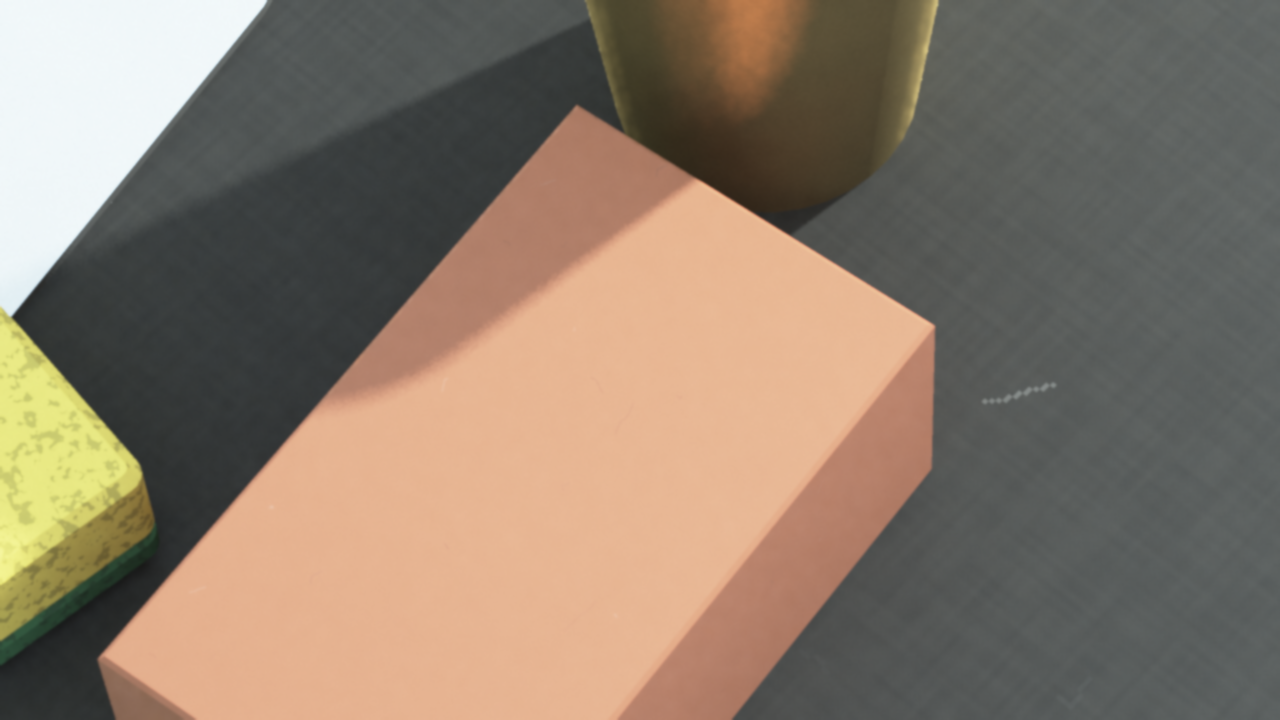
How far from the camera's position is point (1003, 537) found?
0.797m

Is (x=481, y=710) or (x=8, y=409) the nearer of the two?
(x=481, y=710)

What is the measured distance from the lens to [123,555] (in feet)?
2.599

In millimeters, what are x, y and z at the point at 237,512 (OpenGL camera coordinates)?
(-59, -22, -750)

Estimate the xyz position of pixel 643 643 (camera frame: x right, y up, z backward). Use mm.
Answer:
(1, -41, -737)

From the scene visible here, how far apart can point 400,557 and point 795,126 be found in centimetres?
10.3

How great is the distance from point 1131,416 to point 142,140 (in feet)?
0.552

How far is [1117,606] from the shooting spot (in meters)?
0.790

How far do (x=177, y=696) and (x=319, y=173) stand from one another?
126 mm

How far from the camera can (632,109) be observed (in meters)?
0.815

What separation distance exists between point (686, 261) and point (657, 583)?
54mm

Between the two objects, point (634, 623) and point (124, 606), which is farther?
point (124, 606)

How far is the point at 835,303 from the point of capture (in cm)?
76.3

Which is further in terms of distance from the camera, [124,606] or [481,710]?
[124,606]

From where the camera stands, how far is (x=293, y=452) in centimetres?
75.5

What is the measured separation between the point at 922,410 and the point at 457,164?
0.099m

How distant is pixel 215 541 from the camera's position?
0.748 metres

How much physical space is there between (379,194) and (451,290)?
0.222 feet

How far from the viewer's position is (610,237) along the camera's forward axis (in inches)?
30.33

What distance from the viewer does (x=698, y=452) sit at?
752 mm

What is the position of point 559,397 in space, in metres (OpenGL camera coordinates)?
(-0.012, -0.006, -0.757)
